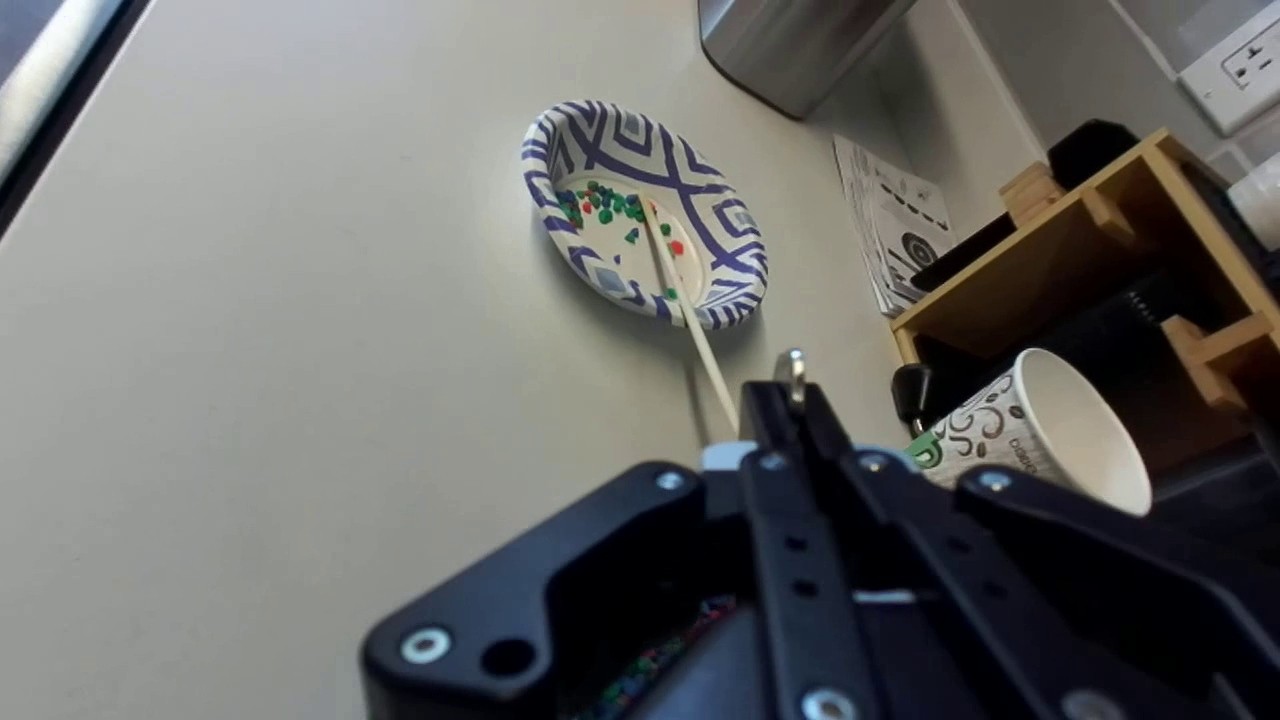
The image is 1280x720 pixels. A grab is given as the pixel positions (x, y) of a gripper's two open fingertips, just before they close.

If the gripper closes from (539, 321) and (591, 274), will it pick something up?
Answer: Yes

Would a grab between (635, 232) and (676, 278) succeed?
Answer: No

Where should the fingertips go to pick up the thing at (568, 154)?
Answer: [[630, 248], [680, 262]]

